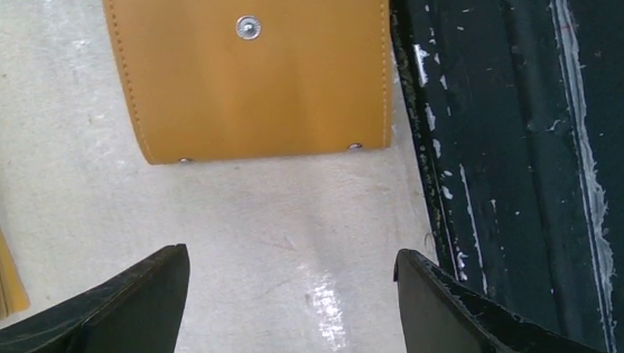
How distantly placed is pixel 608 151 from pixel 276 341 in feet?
0.566

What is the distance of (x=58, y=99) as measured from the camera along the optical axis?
21.5cm

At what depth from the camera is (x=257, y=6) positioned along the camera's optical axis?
0.174 m

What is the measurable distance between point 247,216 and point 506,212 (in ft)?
0.385

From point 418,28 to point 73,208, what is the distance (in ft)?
0.573

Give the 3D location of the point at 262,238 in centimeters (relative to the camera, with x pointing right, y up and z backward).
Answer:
(-2.3, -2.8, -22.3)

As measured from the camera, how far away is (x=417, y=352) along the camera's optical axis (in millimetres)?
117

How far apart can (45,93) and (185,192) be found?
7.5 cm

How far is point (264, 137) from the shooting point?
19.8 cm

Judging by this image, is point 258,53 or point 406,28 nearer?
point 258,53

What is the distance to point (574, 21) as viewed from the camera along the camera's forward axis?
0.196 m

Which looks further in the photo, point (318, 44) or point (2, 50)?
point (2, 50)

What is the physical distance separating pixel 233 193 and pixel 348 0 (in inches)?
3.84

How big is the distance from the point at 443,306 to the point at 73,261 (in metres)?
0.191

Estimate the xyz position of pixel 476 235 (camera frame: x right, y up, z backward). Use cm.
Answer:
(7.5, -2.7, -21.7)

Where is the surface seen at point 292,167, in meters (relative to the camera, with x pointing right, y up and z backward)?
(-0.008, 0.004, -0.217)

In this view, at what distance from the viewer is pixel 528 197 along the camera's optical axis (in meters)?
0.213

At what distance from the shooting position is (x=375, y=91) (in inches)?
7.44

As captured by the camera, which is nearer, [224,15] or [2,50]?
[224,15]

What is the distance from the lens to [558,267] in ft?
0.712

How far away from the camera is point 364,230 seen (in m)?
0.221
